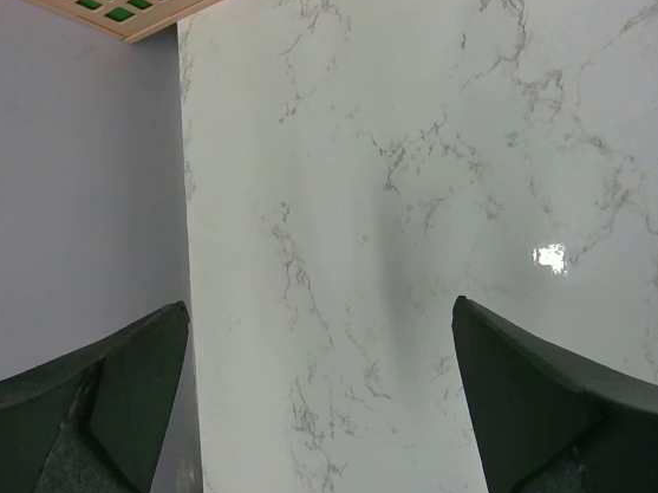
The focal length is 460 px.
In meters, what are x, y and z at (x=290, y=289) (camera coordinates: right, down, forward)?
(-0.024, 0.026, 0.280)

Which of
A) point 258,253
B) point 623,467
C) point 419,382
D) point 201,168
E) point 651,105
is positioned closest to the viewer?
point 623,467

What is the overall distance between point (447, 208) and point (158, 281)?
0.813ft

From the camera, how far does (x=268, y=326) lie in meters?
0.289

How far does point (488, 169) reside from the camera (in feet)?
0.711

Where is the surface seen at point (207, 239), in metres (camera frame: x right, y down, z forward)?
(-0.084, -0.005, 0.320)

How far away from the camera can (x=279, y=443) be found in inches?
11.18

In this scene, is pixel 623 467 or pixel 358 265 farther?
pixel 358 265

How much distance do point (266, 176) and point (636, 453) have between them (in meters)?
0.253

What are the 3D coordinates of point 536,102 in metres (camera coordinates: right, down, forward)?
(0.092, -0.064, 0.206)

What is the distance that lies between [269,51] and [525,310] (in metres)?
0.213

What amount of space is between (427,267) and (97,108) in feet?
0.896

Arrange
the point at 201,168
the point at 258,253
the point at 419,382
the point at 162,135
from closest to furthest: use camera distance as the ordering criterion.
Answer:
1. the point at 419,382
2. the point at 258,253
3. the point at 201,168
4. the point at 162,135

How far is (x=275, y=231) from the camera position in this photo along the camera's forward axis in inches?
11.28

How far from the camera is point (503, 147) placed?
0.213 meters

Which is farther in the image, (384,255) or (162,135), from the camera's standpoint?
(162,135)

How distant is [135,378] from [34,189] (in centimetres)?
25.6

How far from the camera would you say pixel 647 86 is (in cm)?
18.3

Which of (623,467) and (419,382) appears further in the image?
(419,382)

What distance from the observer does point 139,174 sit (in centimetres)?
36.6

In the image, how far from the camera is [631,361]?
0.185 m

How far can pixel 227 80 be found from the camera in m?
0.311

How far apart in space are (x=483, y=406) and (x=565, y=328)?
9.9cm
